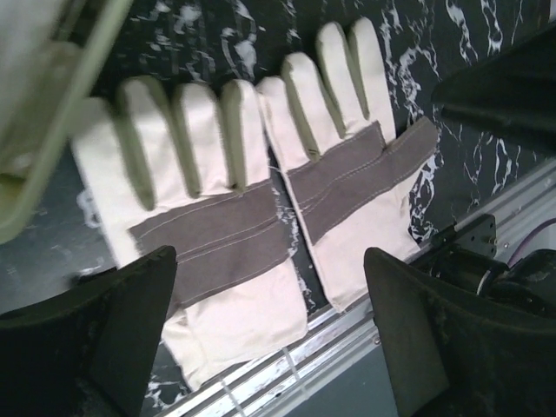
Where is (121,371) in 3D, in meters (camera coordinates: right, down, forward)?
(-0.043, 0.046, 0.097)

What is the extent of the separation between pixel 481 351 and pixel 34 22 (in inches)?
8.95

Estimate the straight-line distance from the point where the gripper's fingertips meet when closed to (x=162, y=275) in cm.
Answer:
4.6

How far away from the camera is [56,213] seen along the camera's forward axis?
22.5 centimetres

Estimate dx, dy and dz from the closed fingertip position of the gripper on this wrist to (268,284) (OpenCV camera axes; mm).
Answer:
(-2, 45, 148)

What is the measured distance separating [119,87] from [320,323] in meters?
0.29

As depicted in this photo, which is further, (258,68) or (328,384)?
(328,384)

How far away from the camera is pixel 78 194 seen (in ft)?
0.75

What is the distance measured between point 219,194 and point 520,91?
202mm

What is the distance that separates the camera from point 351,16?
29.4 cm

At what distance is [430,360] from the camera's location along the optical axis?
8.7 centimetres

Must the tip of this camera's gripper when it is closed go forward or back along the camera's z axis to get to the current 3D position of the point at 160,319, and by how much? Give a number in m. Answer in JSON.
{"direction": "back", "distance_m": 0.020}

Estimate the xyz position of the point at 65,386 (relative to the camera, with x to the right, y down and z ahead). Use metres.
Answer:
(-0.044, 0.037, 0.072)

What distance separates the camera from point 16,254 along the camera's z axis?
0.22 m

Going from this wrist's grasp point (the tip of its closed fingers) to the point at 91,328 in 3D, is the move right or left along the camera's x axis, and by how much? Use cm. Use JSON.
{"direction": "left", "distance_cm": 4.2}

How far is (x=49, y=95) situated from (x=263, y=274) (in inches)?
7.77

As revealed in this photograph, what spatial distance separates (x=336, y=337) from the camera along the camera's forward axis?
378mm

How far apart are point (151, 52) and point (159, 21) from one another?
0.84 inches

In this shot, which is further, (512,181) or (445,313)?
(512,181)

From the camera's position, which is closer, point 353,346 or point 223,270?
point 223,270

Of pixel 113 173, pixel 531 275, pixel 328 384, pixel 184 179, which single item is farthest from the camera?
pixel 328 384

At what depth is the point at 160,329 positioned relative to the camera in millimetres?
129

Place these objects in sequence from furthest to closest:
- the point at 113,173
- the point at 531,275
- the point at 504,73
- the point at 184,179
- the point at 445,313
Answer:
1. the point at 531,275
2. the point at 184,179
3. the point at 113,173
4. the point at 504,73
5. the point at 445,313

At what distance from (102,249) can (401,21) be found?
332mm

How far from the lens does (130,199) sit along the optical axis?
0.23 m

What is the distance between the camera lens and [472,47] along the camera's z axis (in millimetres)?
373

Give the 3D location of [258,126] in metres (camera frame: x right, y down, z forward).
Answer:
(-0.010, -0.066, 0.263)
